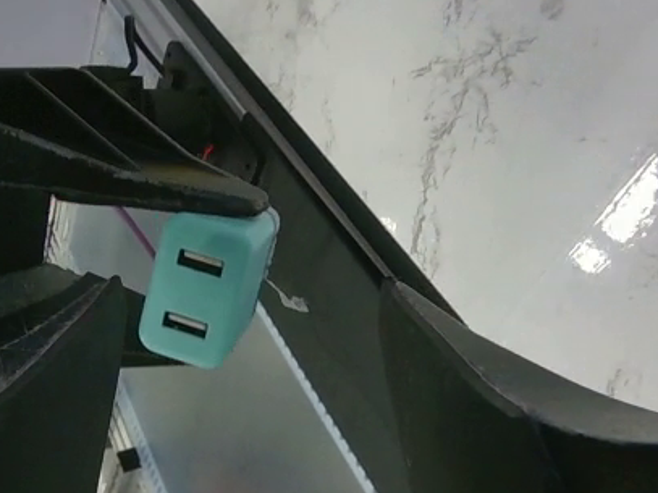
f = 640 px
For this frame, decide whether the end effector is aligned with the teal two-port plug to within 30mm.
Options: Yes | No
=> Yes
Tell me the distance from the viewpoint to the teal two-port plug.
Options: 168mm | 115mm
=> 168mm
